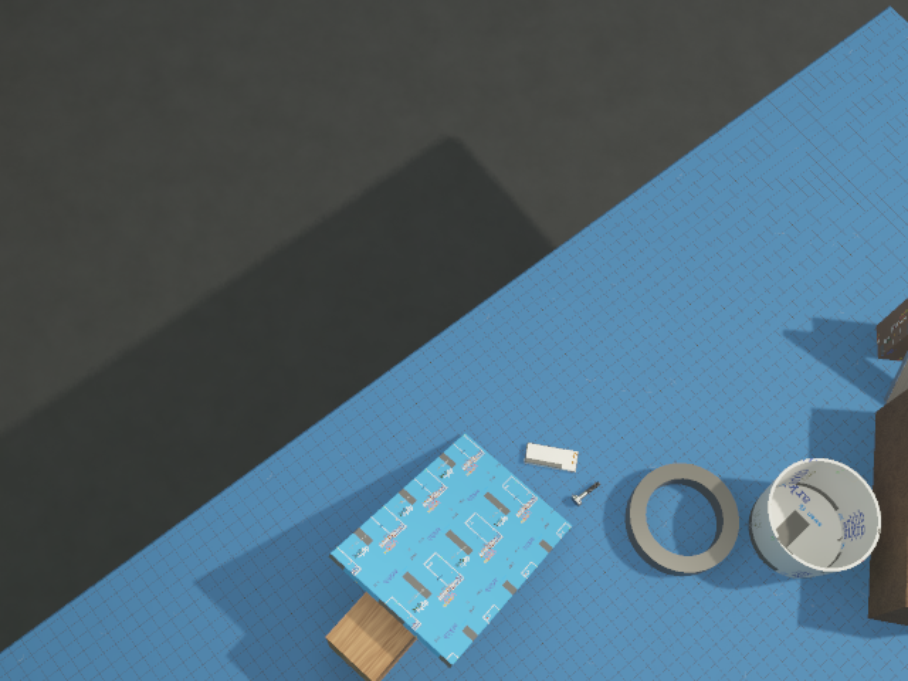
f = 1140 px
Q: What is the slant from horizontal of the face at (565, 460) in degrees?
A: around 1°
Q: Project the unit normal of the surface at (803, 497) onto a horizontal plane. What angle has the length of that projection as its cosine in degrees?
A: around 90°
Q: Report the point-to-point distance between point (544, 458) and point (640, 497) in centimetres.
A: around 10.1 centimeters
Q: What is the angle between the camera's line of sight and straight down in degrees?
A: around 21°
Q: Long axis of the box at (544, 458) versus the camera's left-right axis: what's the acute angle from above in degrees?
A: around 10°
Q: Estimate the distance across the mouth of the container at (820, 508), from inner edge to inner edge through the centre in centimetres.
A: around 10.0 centimeters
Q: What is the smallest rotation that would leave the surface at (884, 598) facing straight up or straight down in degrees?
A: around 90°
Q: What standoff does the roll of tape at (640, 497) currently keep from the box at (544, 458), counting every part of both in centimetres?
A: around 5.9 centimeters
